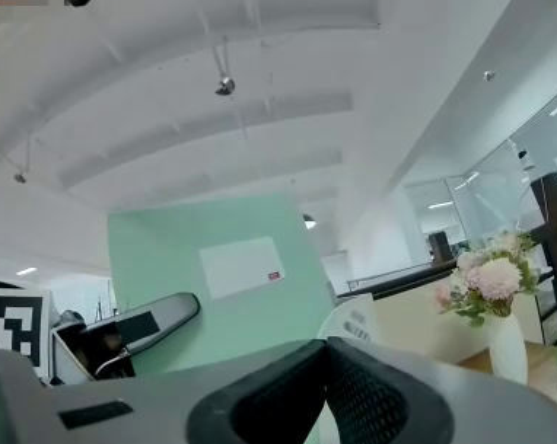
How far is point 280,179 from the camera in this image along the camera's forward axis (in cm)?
475.3

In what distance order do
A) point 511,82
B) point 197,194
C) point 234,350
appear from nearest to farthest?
1. point 234,350
2. point 511,82
3. point 197,194

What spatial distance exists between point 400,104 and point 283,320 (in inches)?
95.27

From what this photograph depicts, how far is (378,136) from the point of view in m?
2.526

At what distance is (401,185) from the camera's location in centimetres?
306.0

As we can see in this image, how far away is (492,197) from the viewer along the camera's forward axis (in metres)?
2.467

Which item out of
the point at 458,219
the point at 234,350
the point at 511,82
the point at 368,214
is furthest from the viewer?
the point at 368,214

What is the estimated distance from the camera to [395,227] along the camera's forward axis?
301.9cm

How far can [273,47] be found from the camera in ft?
6.524

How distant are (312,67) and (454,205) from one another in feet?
10.263

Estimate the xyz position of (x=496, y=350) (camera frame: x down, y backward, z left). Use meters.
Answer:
(0.241, -0.239, -0.383)

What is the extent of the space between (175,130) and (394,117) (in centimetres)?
301.8

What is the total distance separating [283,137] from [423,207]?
2.675m

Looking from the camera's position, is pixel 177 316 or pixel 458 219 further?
pixel 458 219

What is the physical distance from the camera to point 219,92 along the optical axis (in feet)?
6.052

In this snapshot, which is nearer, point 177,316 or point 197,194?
point 177,316

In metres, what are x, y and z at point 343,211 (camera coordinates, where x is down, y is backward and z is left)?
(-0.265, -5.334, -1.612)

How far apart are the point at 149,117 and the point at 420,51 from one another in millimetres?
3311

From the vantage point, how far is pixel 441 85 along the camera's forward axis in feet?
4.003

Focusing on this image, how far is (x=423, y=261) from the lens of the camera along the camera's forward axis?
2.682 m

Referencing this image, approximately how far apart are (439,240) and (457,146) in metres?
2.396

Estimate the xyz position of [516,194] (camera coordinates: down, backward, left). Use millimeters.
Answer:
(-443, -1986, -3342)

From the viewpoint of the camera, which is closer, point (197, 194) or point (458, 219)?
point (458, 219)
